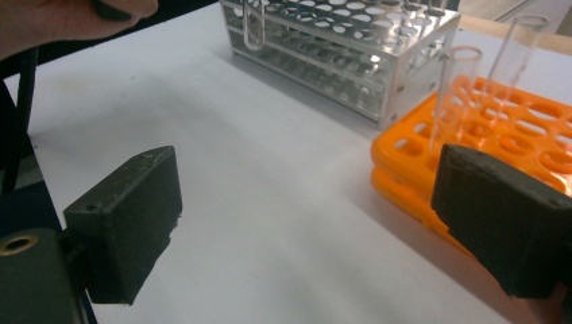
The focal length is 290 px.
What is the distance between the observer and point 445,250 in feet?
0.62

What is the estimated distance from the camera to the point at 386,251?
191 millimetres

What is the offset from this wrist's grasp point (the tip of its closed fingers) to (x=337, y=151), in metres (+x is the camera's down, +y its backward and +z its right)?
(-0.015, -0.146, 0.037)

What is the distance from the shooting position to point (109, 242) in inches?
2.49

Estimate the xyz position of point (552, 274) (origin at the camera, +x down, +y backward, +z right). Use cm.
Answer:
(2.5, -6.5, 6.0)

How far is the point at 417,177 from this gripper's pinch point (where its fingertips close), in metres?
0.09

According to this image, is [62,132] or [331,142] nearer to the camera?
[331,142]

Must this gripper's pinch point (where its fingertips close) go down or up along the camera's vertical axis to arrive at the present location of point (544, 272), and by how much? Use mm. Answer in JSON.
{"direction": "down", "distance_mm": 18}

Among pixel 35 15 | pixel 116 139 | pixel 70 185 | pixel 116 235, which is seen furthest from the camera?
pixel 116 139

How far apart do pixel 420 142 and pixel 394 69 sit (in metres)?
0.07

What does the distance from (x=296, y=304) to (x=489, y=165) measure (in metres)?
0.14

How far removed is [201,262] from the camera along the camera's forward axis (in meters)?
0.20

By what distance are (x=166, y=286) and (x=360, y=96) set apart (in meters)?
0.22

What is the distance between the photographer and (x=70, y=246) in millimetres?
64

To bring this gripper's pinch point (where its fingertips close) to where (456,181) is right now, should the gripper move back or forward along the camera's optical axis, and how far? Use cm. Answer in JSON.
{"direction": "back", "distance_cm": 2.9}

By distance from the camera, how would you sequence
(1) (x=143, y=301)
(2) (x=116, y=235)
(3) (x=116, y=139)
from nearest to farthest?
(2) (x=116, y=235) < (1) (x=143, y=301) < (3) (x=116, y=139)

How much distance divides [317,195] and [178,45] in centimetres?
34.4

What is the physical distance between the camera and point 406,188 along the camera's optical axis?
0.19 meters

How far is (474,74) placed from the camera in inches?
5.31

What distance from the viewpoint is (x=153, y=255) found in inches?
3.05

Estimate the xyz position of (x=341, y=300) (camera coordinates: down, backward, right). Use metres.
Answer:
(0.082, -0.173, 0.033)

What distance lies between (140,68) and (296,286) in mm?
360

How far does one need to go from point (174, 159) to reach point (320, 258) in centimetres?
13.3

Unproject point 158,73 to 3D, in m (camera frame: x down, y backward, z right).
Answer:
(-0.116, -0.383, -0.167)

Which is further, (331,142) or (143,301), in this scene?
(331,142)

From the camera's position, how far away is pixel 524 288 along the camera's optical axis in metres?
0.07

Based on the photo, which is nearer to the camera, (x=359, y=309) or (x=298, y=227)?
(x=359, y=309)
